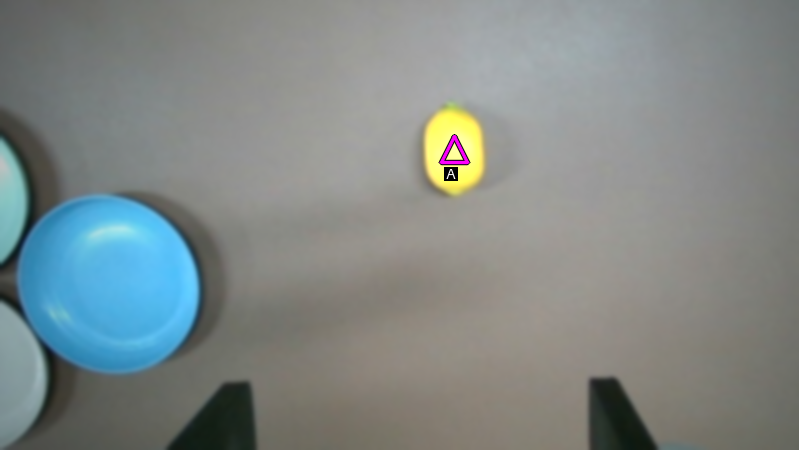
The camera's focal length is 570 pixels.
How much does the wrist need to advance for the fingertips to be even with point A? 39.4cm.
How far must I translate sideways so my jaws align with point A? 0.9cm right.
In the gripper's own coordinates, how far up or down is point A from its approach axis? 4.3cm up.
